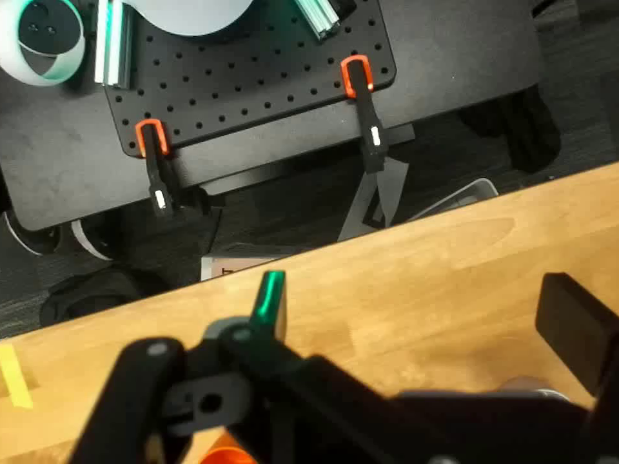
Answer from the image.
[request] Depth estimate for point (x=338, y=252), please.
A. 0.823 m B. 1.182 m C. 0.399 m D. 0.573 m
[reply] D. 0.573 m
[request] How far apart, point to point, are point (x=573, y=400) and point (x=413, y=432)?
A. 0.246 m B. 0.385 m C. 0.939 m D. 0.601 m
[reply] D. 0.601 m
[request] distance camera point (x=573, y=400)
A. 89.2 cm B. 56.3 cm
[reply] B. 56.3 cm
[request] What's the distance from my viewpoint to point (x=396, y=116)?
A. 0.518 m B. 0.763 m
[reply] A. 0.518 m
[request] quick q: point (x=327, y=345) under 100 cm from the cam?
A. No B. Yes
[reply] B. Yes
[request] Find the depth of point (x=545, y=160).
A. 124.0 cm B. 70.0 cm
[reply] A. 124.0 cm
